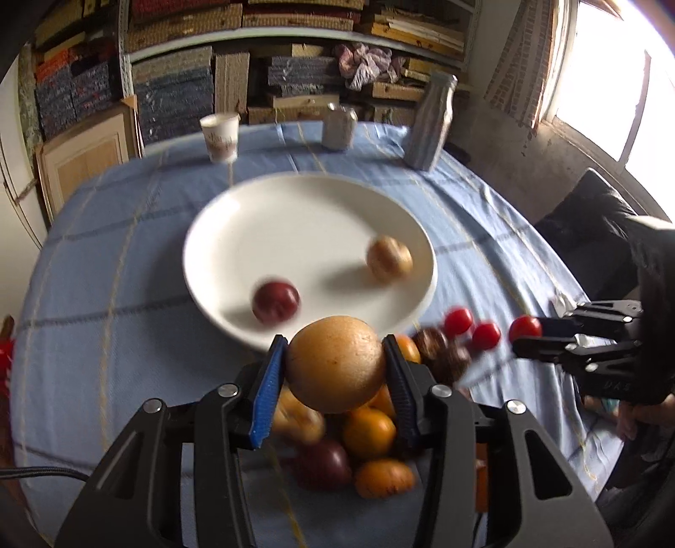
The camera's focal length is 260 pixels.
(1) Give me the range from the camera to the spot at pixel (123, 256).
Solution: 0.251 meters
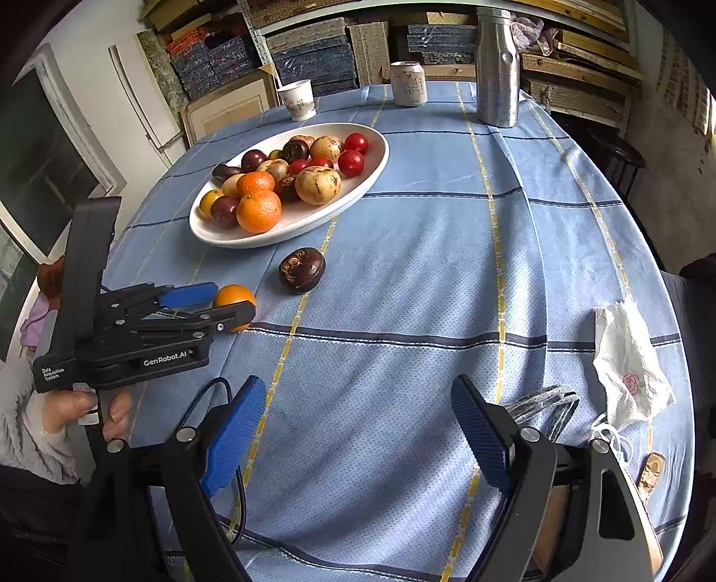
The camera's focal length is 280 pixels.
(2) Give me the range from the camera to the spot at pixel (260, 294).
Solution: 0.240 meters
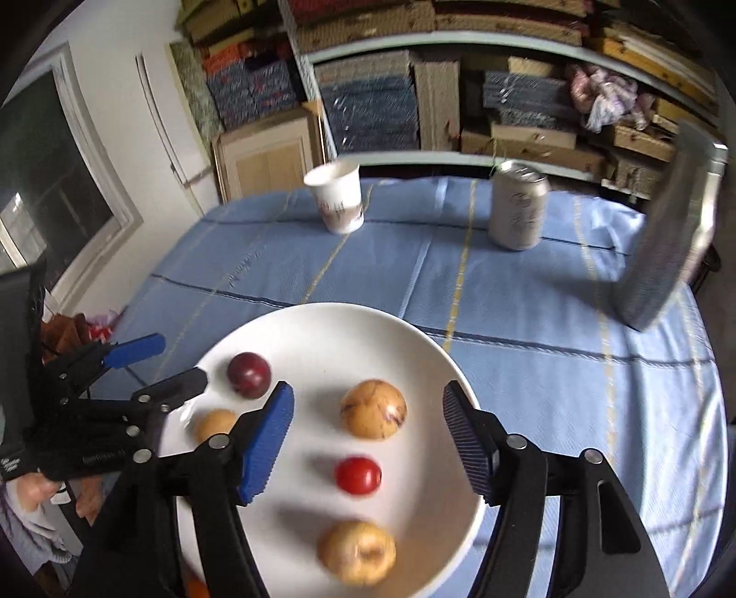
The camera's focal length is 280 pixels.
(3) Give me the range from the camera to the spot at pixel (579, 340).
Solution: 0.208 meters
